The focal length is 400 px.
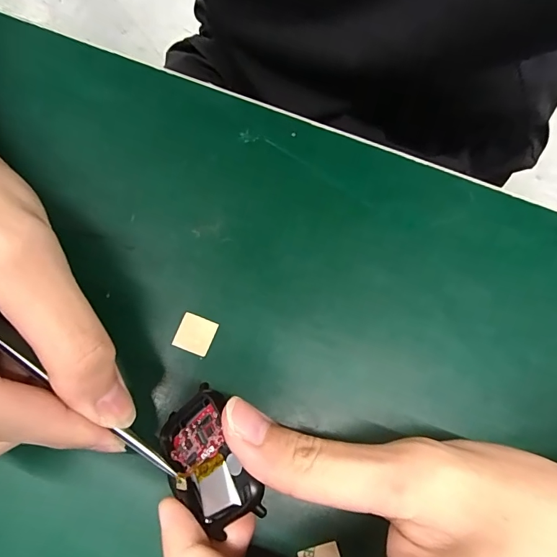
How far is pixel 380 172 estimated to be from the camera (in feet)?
0.673

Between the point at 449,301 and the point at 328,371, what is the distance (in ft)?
0.209

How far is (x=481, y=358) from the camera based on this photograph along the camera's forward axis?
6.93 inches

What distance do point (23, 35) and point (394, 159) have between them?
202 mm

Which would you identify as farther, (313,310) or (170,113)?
(170,113)

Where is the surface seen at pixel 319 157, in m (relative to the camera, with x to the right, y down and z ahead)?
(0.020, -0.057, 0.205)

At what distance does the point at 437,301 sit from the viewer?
0.184 m

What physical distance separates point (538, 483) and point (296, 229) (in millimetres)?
130

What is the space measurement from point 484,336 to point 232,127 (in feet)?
0.504

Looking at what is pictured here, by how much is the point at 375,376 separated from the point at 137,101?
0.174 m

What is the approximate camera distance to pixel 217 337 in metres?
0.171

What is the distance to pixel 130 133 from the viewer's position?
0.663ft

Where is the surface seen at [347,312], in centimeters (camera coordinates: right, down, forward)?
(3.0, 1.6, 18.0)

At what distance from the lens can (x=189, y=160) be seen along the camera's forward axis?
0.659ft

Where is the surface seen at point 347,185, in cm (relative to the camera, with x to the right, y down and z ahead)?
(3.3, -4.3, 20.0)

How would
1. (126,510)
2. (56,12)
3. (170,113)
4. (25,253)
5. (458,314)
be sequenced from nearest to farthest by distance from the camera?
(25,253) → (126,510) → (458,314) → (170,113) → (56,12)

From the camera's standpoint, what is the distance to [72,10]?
113.9 cm

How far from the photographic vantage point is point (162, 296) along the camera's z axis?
17.6 centimetres

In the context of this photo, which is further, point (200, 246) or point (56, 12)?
point (56, 12)

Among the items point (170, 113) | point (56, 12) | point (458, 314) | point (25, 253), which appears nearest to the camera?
point (25, 253)

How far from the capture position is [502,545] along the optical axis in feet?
0.320

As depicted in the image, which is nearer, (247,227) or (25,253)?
(25,253)

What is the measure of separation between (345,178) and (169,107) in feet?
0.305
